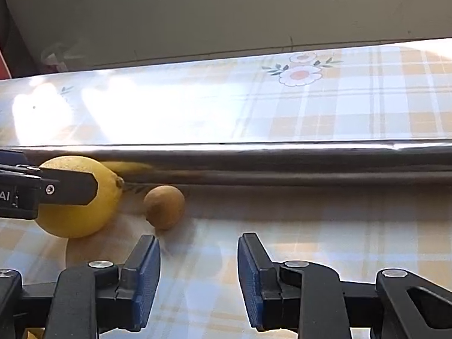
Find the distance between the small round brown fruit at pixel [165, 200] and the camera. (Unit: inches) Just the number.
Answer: 10.8
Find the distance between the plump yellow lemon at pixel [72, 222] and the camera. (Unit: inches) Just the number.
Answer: 10.6
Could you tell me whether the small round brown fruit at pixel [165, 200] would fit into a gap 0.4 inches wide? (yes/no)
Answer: No.
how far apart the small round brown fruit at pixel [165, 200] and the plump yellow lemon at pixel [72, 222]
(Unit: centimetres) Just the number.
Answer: 6.0
